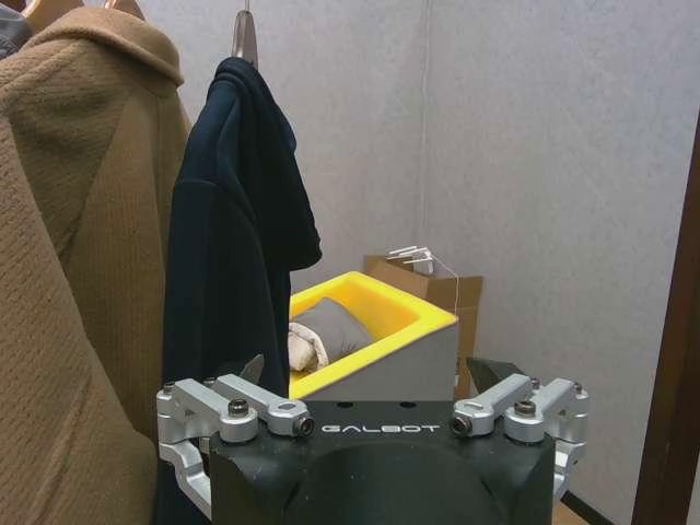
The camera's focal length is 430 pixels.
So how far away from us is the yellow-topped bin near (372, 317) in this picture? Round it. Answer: approx. 1.8m
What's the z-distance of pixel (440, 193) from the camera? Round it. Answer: approx. 2.2m
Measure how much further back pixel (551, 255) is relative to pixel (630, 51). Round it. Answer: approx. 0.3m
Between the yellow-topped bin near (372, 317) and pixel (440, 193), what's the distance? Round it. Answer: approx. 0.8m
